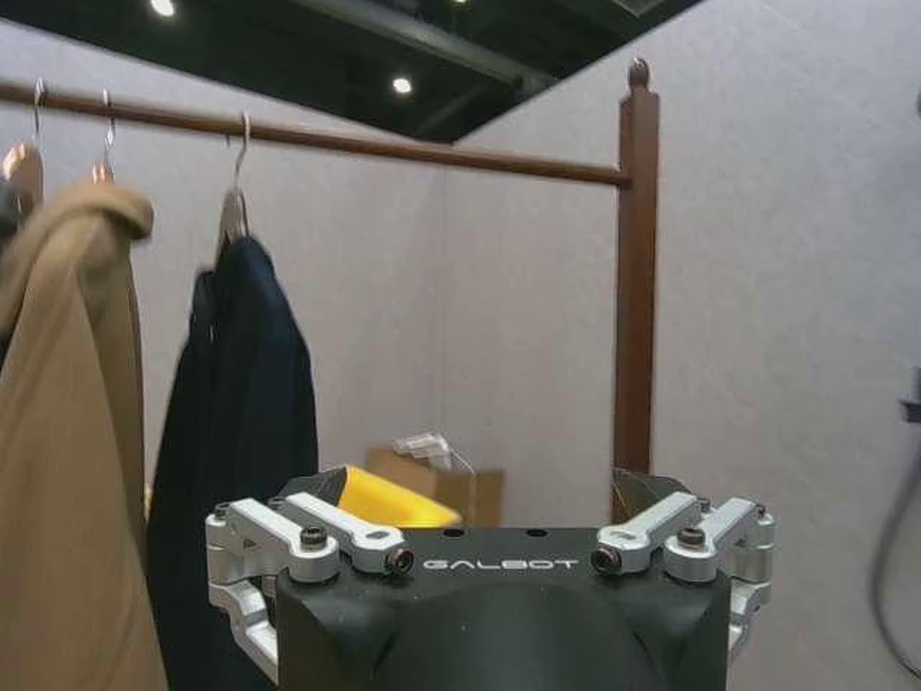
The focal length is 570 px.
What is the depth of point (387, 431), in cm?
236.9
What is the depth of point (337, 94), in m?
4.031
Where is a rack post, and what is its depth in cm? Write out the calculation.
Location: (638, 200)
Edges: (618, 265), (654, 266)
Size in pixels = √((654 − 618)² + (266 − 265)²) = 36 px
True size ≈ 4.4 cm
Distance = focal length × true size / size in pixels = 570 × 4.4 / 36 = 69.7 cm
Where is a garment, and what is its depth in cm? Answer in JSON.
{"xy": [65, 488], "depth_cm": 34.3}
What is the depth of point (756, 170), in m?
1.347
